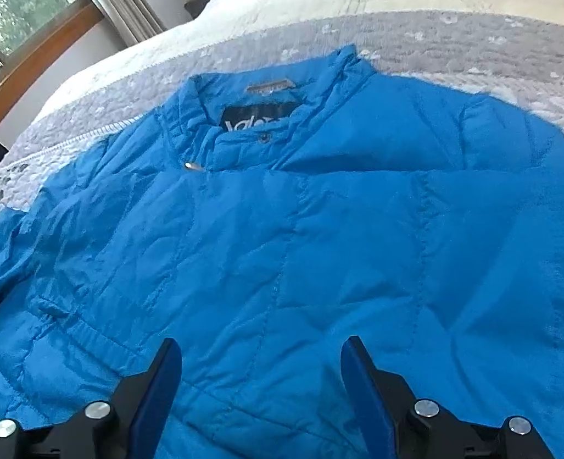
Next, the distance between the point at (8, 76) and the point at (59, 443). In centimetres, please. 176.8 cm
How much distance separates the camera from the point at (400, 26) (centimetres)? 29.2 cm
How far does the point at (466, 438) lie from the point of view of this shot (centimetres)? 6.3 cm
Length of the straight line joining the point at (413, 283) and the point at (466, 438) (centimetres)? 8.0 cm
